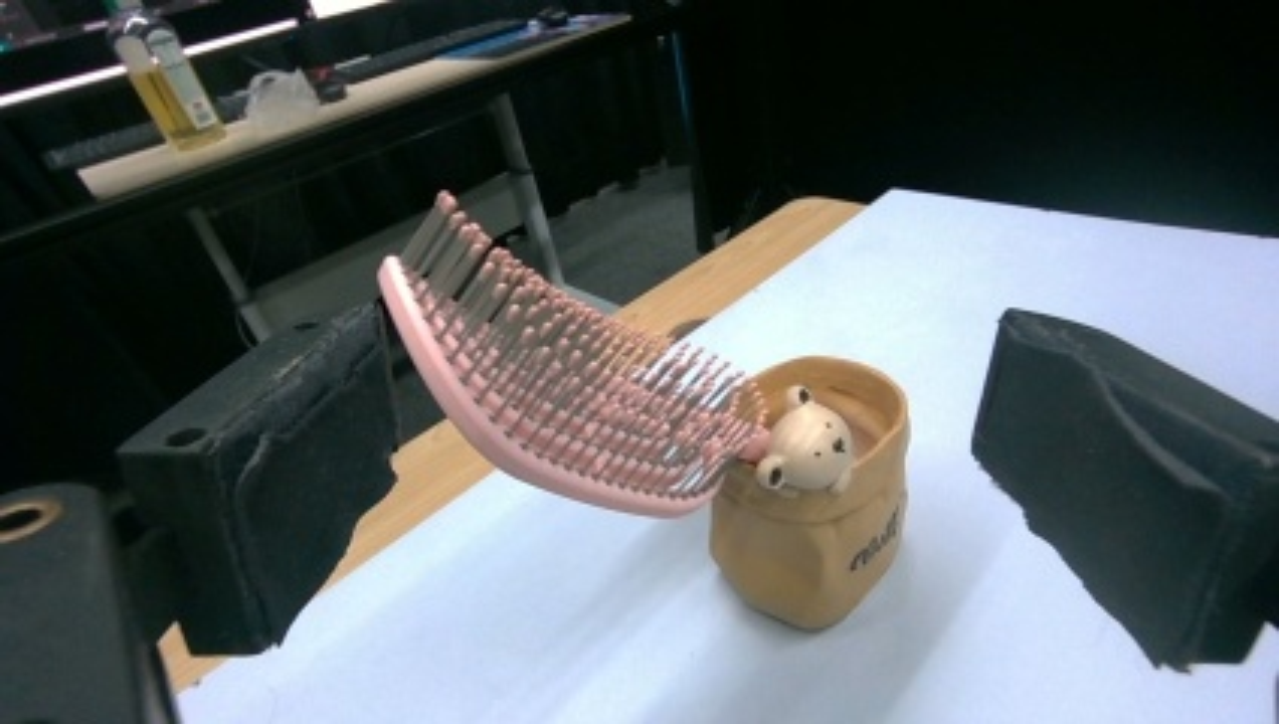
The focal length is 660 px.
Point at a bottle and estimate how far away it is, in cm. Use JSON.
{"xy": [143, 40], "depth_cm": 94.3}
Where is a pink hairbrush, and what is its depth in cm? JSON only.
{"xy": [610, 414], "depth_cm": 17.2}
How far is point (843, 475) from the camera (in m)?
0.217
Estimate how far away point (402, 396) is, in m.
1.702
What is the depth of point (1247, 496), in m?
0.059
